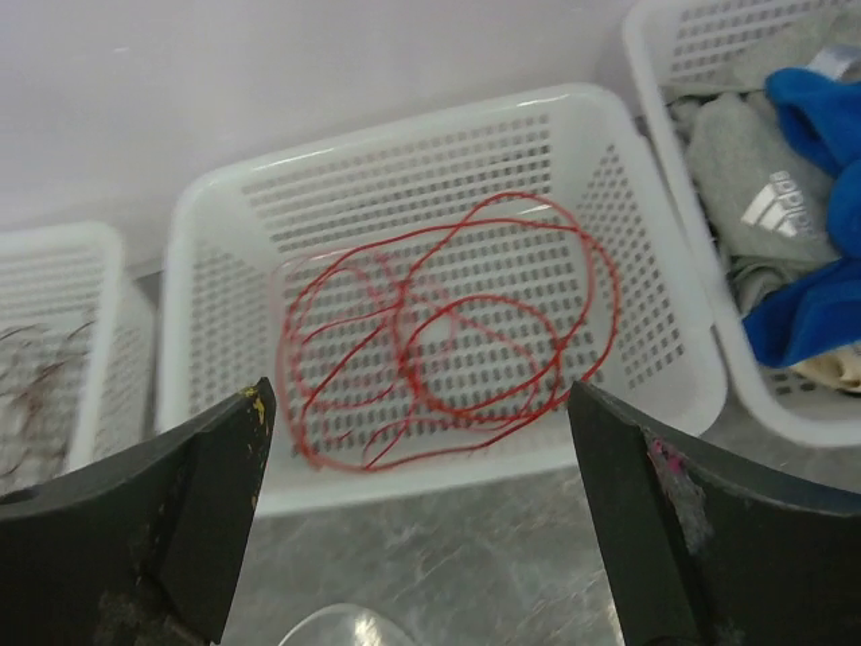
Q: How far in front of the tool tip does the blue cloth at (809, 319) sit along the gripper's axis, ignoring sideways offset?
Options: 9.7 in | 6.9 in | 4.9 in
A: 4.9 in
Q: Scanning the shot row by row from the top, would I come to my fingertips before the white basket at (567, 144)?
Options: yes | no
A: no
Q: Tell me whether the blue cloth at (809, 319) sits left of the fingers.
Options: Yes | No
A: No
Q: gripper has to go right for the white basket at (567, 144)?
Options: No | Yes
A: Yes
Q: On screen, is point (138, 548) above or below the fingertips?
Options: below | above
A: below
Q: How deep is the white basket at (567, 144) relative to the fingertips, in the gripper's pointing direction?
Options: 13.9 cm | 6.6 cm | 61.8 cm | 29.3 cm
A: 29.3 cm
